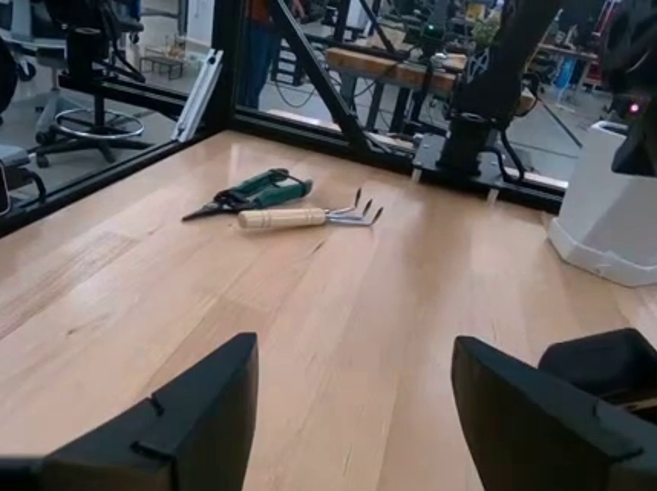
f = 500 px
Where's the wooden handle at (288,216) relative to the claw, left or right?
The wooden handle at (288,216)? left.
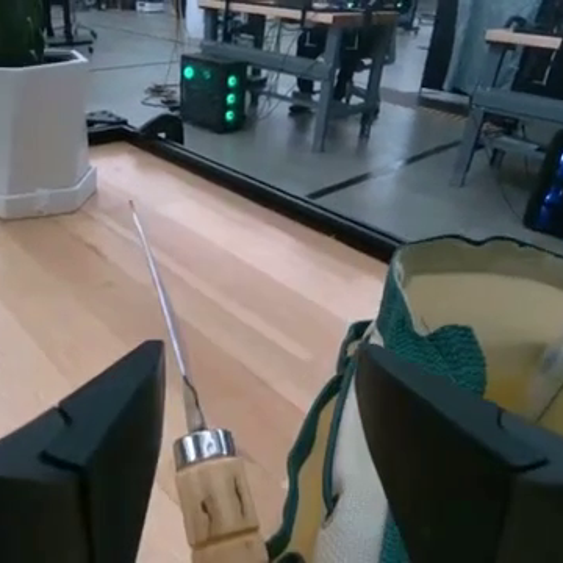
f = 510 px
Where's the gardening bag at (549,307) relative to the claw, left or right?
The gardening bag at (549,307)? right.
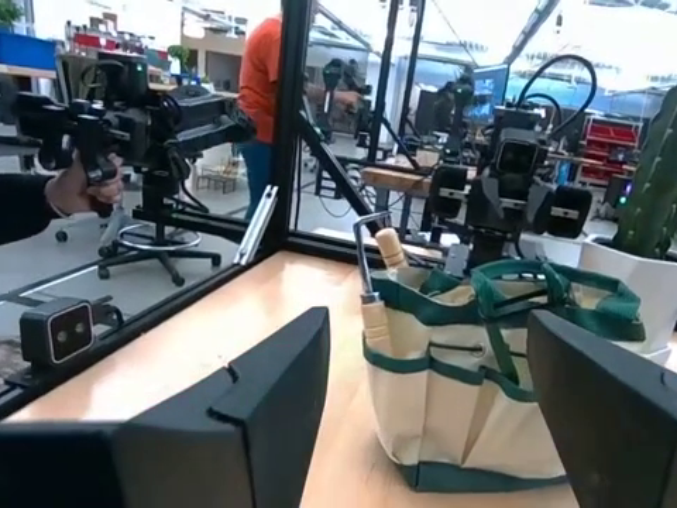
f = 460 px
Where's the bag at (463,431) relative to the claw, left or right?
The bag at (463,431)? right.
